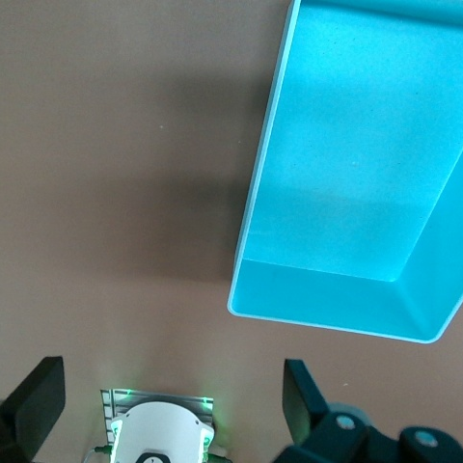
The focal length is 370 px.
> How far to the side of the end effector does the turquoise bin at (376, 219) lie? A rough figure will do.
About 9 inches to the right, I think.
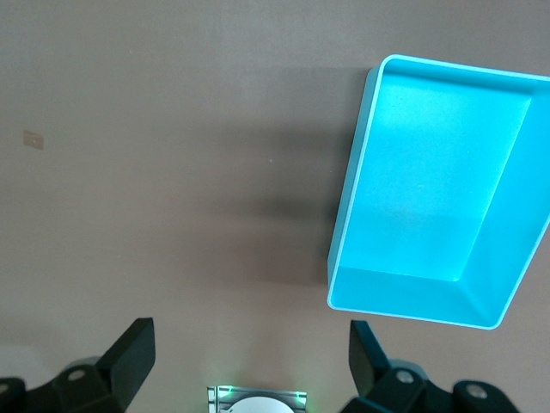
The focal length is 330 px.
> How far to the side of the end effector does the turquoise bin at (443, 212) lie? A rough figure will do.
About 10 inches to the right, I think.
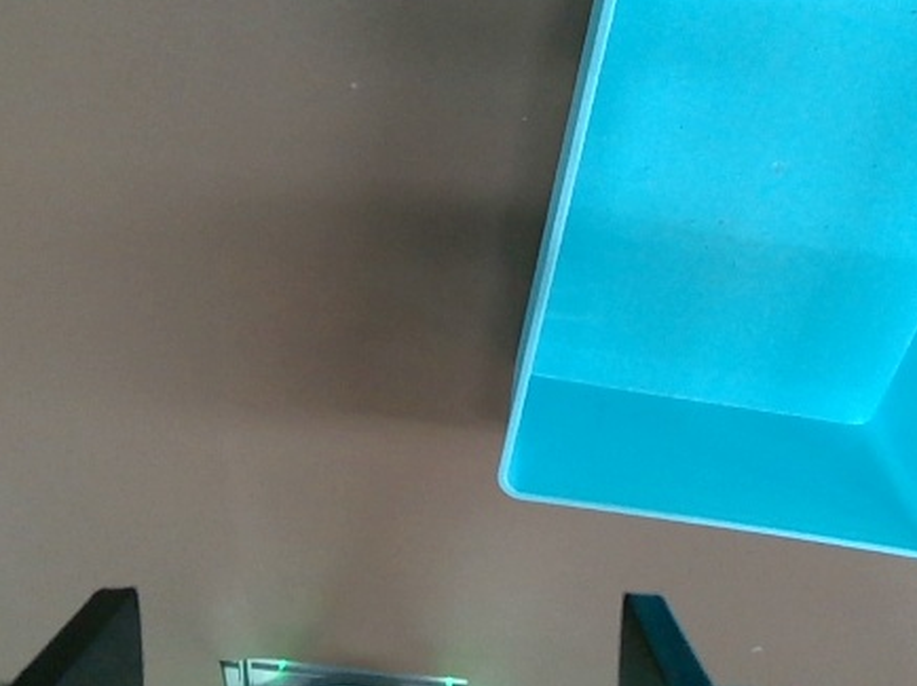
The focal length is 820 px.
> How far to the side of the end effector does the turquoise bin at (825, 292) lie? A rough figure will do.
About 9 inches to the right, I think.
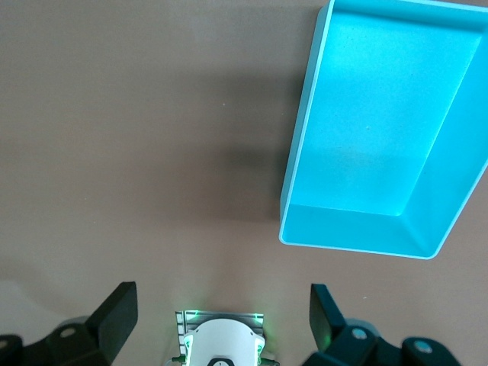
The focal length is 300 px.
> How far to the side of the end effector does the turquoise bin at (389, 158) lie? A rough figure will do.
About 10 inches to the right, I think.
